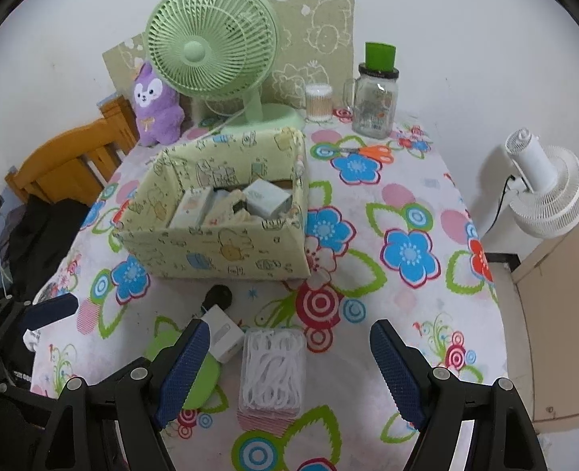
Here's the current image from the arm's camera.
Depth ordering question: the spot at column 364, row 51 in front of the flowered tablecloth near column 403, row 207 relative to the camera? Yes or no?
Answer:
no
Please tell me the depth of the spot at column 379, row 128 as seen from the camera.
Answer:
about 0.404 metres
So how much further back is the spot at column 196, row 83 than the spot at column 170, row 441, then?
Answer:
about 0.140 metres
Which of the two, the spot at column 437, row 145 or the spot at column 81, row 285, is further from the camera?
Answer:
the spot at column 437, row 145
